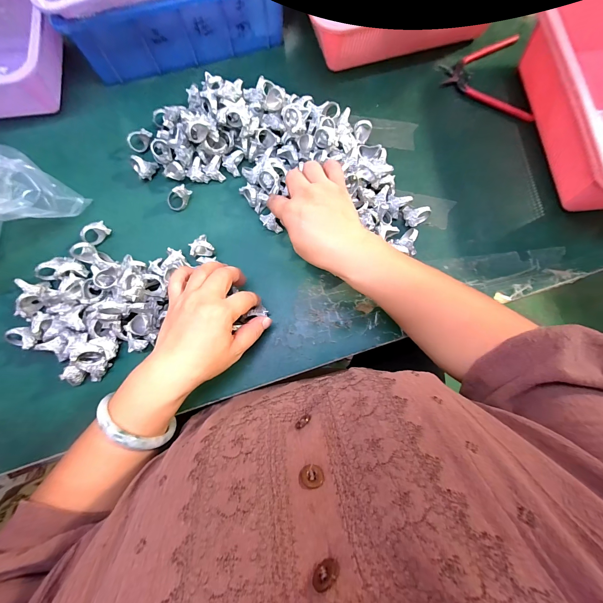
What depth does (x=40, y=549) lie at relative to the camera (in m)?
0.192

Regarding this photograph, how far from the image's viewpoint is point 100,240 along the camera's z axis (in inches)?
14.26

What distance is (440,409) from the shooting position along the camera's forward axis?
0.181m

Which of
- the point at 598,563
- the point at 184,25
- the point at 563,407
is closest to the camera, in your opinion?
the point at 598,563

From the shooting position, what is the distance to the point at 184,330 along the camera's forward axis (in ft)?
0.835

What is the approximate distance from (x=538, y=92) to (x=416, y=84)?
159mm

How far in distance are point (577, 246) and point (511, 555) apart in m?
0.401

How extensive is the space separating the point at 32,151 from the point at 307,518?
54.1 cm

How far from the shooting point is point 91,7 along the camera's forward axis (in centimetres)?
32.3

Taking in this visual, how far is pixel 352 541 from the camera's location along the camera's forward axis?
0.139 meters

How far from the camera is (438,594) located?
0.114m

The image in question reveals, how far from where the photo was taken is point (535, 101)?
0.387 meters

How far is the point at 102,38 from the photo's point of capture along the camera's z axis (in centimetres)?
35.3

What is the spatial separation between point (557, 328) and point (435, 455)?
0.507ft

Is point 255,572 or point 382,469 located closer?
point 255,572

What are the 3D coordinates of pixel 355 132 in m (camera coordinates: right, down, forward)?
(0.073, -0.231, 0.385)

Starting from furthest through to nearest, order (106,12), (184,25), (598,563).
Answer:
(184,25)
(106,12)
(598,563)

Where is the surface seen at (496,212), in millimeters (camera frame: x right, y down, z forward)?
(255, -116, 367)

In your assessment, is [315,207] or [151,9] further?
[151,9]

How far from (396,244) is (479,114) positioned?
23.9 cm

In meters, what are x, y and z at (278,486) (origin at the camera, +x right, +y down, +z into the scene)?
(-0.013, 0.105, 0.160)

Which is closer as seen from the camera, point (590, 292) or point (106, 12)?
point (106, 12)
